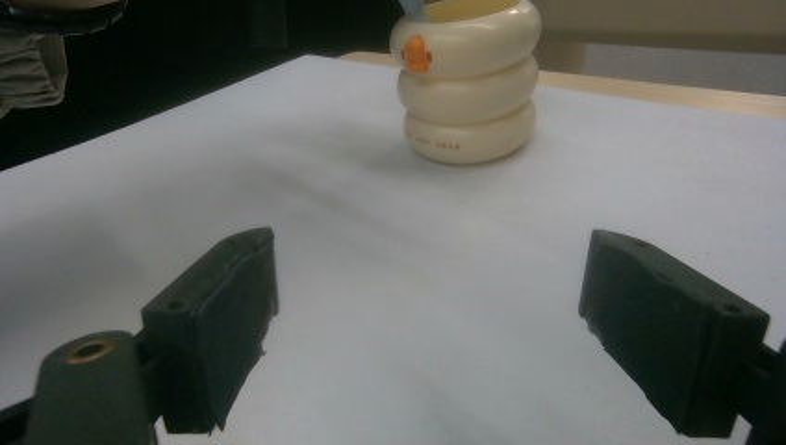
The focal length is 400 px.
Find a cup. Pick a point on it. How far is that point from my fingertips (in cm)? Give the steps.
Where the fingertips would meet: at (424, 245), depth ≈ 11.2 cm
Cup: at (462, 50), depth ≈ 25.0 cm
Forward = object depth - fingertip depth = 25.0 - 11.2 = 13.8 cm
Right of the fingertips ≈ 3.5 cm
Down from the fingertips ≈ -11.3 cm
Total distance = √(forward² + right² + down²) = √(13.8² + 3.5² + (-11.3)²) = 18.2 cm
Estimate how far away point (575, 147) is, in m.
0.30
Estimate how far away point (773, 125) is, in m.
0.28
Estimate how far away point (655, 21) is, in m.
1.39
